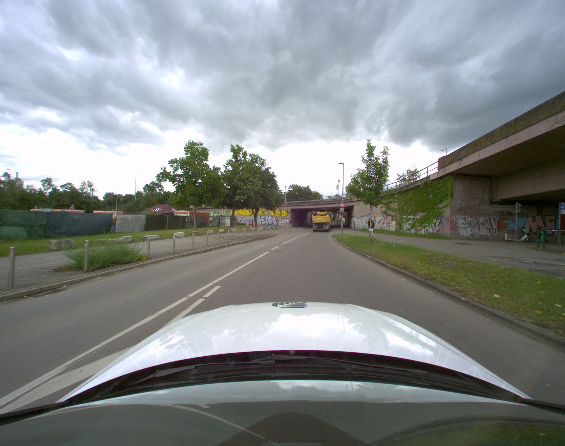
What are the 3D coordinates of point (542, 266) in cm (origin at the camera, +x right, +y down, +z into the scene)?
(799, 137, 660)

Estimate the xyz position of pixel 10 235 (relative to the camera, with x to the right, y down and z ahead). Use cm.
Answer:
(-1661, 84, 1273)

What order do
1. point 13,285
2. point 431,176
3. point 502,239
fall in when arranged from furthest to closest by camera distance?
1. point 431,176
2. point 502,239
3. point 13,285

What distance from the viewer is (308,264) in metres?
7.73

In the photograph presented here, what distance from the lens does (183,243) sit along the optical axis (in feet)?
47.9

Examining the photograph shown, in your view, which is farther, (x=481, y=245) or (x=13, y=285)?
(x=481, y=245)

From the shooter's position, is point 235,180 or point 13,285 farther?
point 235,180

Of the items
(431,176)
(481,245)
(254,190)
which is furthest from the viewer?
(254,190)

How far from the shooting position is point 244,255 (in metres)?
9.95

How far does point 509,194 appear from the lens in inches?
662

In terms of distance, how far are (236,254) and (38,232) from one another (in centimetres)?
1429

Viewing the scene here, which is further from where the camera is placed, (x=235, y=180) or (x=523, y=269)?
(x=235, y=180)

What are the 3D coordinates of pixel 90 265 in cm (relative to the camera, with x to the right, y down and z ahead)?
(-592, 131, 637)

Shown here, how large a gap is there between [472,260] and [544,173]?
14130 mm

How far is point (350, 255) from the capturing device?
1017 cm

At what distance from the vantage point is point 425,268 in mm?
5927

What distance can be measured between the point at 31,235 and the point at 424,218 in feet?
105

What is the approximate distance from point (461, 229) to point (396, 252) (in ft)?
47.2

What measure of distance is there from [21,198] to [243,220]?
69.0 metres

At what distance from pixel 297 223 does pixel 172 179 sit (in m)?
40.2

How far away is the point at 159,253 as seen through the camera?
32.7ft

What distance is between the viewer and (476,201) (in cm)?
1801

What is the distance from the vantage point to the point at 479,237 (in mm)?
17958
